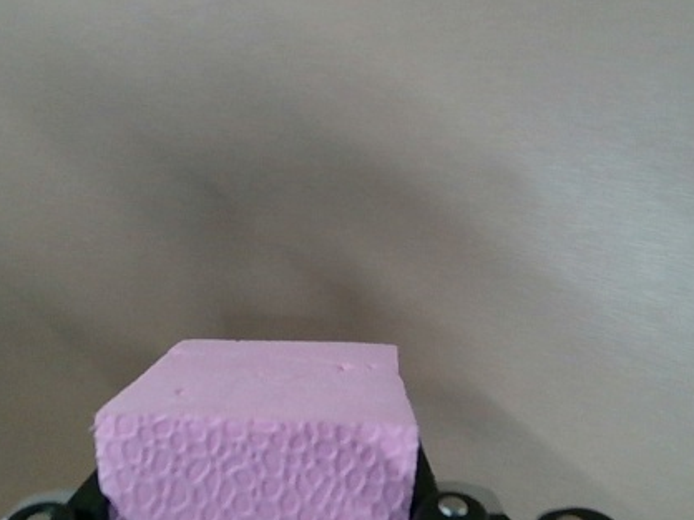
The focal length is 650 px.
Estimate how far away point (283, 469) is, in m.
0.111
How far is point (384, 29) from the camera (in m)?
0.216
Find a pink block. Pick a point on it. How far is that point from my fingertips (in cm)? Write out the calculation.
Where the fingertips would meet: at (271, 446), depth ~ 16.4 cm
Pink block: at (256, 462), depth ~ 11.2 cm
Forward = object depth - fingertip depth = 11.2 - 16.4 = -5.2 cm
Right of the fingertips ~ 0.1 cm
Down from the fingertips ~ -1.6 cm
Distance = sqrt(forward**2 + right**2 + down**2) = sqrt((-5.2)**2 + 0.1**2 + (-1.6)**2) = 5.4 cm
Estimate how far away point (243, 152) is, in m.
0.229
